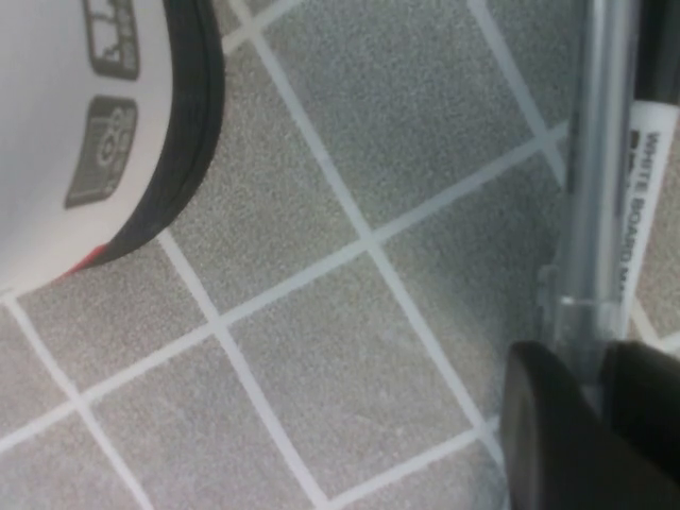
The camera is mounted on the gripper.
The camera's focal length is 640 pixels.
Which is nearer to the camera, would you say: point (255, 43) or point (89, 253)? Tell me briefly. Answer: Point (89, 253), I think.
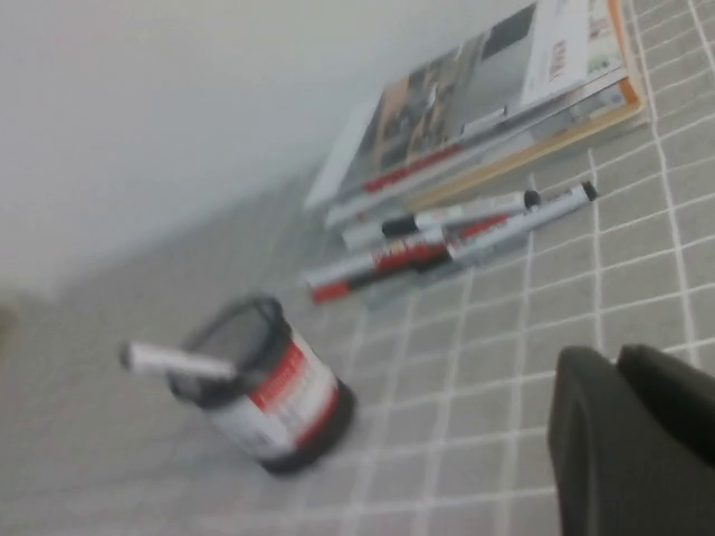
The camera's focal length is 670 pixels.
Which is nearer to the camera, would you say: point (366, 342) or point (373, 229)? Tell me briefly. Answer: Point (366, 342), I think.
